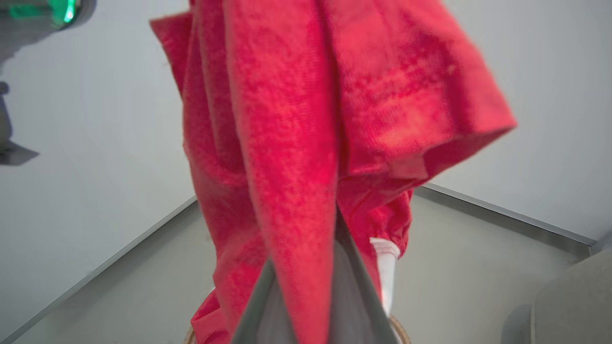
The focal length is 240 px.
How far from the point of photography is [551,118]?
1.394 ft

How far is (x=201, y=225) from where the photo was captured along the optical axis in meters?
0.660

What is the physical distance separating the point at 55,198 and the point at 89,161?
0.083m

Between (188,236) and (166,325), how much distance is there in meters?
0.219

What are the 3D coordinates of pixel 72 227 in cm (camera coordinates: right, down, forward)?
(-44.8, 10.8, 43.0)

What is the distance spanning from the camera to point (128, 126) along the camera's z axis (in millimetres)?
453

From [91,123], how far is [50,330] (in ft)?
1.477

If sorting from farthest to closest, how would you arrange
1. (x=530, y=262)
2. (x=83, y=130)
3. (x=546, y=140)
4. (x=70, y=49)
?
(x=530, y=262) > (x=546, y=140) > (x=83, y=130) > (x=70, y=49)

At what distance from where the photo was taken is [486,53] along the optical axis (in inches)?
16.83

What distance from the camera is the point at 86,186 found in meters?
0.428

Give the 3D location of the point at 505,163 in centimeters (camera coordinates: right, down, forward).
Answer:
(44.7, -1.8, 51.4)

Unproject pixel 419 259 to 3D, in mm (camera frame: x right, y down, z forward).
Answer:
(274, 214, 561)

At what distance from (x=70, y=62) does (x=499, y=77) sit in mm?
750

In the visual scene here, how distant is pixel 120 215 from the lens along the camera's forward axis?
1.638 feet

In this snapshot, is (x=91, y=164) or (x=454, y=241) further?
(x=454, y=241)

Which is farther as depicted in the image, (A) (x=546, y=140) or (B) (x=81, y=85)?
(A) (x=546, y=140)

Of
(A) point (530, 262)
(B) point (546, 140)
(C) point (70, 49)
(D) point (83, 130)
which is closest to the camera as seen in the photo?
(C) point (70, 49)

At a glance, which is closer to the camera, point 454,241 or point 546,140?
point 546,140

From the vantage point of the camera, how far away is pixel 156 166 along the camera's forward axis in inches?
20.83

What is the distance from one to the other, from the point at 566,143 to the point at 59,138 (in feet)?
3.017

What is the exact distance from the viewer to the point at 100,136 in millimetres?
421

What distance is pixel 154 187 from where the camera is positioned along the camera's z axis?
1.777 feet

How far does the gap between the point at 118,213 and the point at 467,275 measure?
78.9 cm
